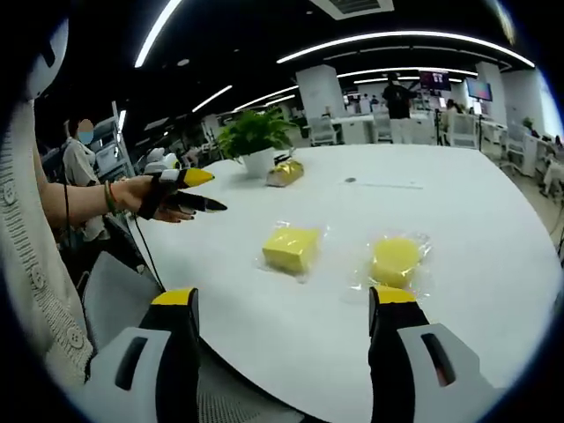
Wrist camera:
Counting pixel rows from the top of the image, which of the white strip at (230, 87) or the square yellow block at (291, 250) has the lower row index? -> the white strip
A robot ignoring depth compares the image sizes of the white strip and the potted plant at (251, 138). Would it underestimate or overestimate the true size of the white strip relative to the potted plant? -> underestimate
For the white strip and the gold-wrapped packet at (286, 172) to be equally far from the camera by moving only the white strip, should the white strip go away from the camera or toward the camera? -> toward the camera
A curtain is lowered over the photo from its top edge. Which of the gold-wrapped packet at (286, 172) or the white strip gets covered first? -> the white strip
